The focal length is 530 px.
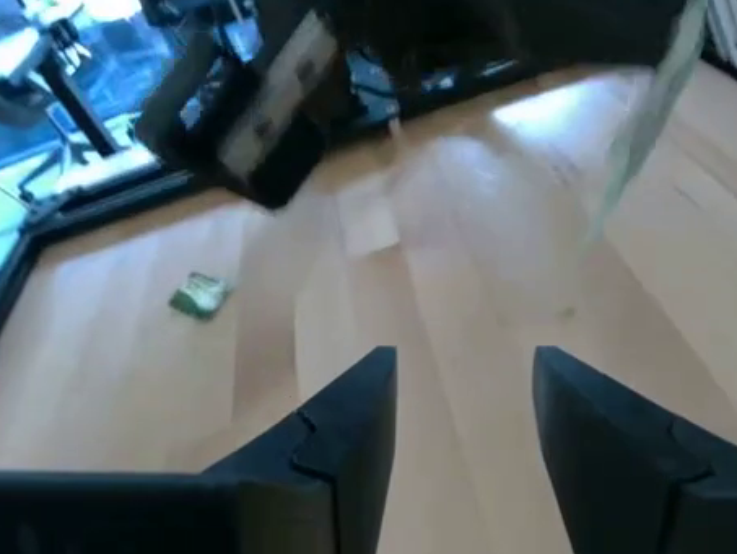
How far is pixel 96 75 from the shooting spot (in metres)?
2.79

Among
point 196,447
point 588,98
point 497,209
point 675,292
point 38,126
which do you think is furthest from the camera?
point 38,126

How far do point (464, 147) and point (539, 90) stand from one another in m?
0.12

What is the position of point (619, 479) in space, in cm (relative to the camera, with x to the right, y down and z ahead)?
(3.3, 2.6, 6.6)

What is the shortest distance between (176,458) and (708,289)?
1.186 feet

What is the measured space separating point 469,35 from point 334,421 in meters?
0.12

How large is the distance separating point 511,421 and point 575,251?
0.14m

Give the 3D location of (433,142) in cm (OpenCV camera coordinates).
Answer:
(6.7, -13.6, 53.3)

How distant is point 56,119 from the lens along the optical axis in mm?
2619

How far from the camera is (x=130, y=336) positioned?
459 millimetres

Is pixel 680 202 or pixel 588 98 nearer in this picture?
pixel 680 202

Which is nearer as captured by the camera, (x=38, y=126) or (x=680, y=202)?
(x=680, y=202)

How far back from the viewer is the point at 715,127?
424mm

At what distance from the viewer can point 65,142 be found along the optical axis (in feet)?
9.07

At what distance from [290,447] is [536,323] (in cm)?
30.2

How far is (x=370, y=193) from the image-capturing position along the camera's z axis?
502mm

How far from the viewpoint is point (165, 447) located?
36.5cm

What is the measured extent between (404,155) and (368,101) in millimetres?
84

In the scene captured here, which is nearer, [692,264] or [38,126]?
[692,264]

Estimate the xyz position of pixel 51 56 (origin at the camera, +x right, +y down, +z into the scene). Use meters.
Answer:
(-1.074, -0.749, 1.840)

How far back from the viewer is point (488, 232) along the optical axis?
1.364 ft

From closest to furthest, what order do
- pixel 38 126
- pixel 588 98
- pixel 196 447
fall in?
1. pixel 196 447
2. pixel 588 98
3. pixel 38 126

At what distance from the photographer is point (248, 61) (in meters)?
0.15
